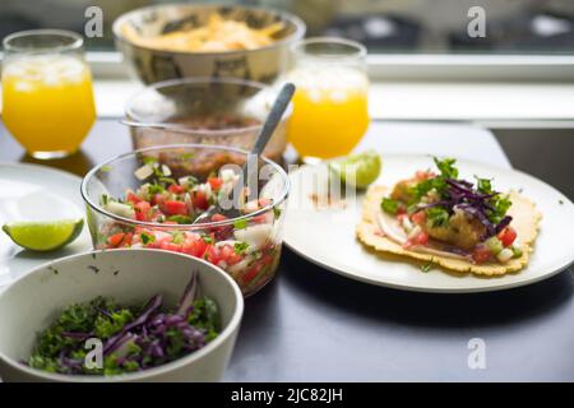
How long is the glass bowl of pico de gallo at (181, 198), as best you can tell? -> 6.1 inches.
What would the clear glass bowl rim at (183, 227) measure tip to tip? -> 6.0 inches.
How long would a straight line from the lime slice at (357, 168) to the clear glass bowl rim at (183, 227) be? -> 9.7 inches.
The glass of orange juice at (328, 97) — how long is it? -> 4.3 inches.
